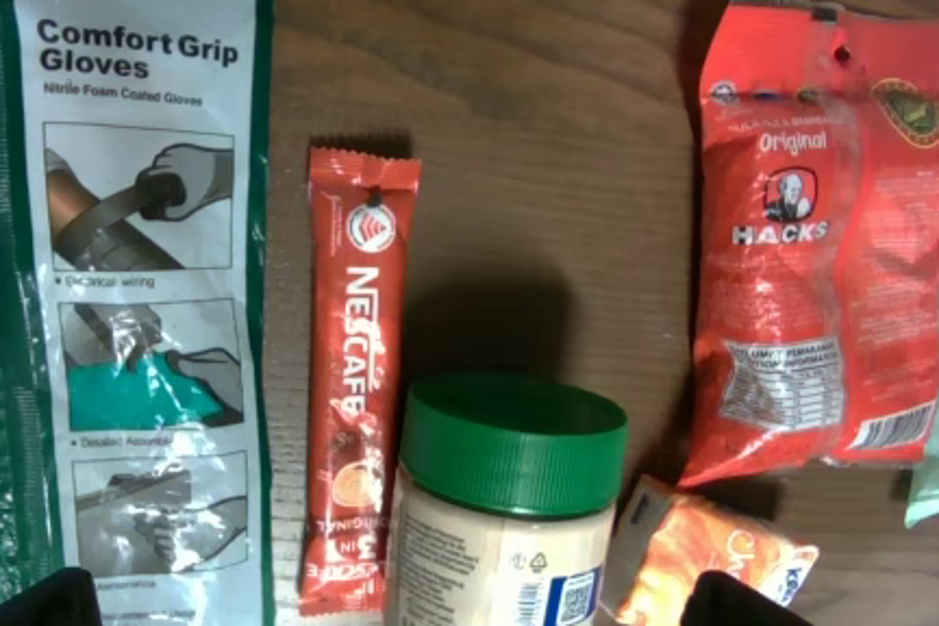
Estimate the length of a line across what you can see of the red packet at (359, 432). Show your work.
Actual size: about 15.3 cm
Endpoints: (355, 608), (366, 154)
Size in the image = sqrt((366 - 355)^2 + (608 - 154)^2) = 454 px
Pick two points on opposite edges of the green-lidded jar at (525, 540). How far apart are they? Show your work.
Actual size: about 6.1 cm
Endpoints: (392, 522), (606, 551)
Size in the image = sqrt((606 - 392)^2 + (551 - 522)^2) = 216 px
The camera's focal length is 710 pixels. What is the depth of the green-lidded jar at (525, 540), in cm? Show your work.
Distance from the camera = focal length * actual size / size in the image = 710 * 6.1 / 216 = 20.1 cm
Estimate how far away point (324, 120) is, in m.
0.212
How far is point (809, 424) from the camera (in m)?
0.233
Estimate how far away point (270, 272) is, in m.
0.219
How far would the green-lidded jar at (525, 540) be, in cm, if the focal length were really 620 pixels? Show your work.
Distance from the camera = focal length * actual size / size in the image = 620 * 6.1 / 216 = 17.5 cm
